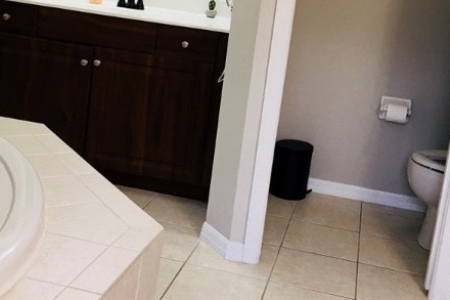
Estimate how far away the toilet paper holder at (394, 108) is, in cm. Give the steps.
Edge pixels: (378, 110), (411, 110)
Actual span ≈ 17.9 cm
Apparent span = 411 - 378 = 33 px
Focal length ≈ 600 px
Depth = focal length * actual span / apparent span = 600 * 17.9 / 33 = 325.5 cm
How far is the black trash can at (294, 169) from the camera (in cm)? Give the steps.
Edge pixels: (295, 139), (288, 200)
Actual span ≈ 32.2 cm
Apparent span = sqrt((295 - 288)^2 + (200 - 139)^2) = 61 px
Depth = focal length * actual span / apparent span = 600 * 32.2 / 61 = 316.7 cm
